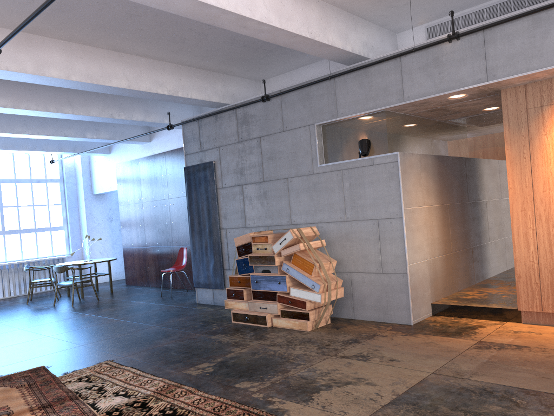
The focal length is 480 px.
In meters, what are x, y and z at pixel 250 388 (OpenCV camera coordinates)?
(-0.41, 1.49, 4.20)

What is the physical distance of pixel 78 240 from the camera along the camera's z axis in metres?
13.5

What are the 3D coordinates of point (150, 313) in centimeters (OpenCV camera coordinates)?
(-251, 162, 820)

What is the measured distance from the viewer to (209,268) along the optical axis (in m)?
8.46

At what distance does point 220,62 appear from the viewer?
7.55m

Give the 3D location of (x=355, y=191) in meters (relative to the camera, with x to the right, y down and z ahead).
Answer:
(0.77, -0.36, 6.35)

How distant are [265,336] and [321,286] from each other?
3.05ft

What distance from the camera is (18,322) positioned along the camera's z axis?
838cm

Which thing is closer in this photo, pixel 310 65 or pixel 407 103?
pixel 407 103

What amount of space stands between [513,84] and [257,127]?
373 centimetres

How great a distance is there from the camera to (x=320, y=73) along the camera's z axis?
7.92 meters

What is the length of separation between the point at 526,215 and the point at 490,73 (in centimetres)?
163

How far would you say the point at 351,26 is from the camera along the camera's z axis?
6100 mm

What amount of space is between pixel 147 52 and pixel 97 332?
413 cm

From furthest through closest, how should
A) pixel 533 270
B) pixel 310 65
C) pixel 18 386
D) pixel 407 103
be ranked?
pixel 310 65 > pixel 407 103 > pixel 533 270 > pixel 18 386

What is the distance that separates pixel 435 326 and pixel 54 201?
1134cm

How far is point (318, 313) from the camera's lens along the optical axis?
20.2ft

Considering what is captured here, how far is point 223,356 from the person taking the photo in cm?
527

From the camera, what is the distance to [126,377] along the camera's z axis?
15.5 feet

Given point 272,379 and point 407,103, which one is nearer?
point 272,379

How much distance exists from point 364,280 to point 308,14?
11.0ft

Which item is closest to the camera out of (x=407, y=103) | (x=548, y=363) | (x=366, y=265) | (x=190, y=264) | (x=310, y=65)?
(x=548, y=363)

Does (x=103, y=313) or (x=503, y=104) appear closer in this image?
(x=503, y=104)
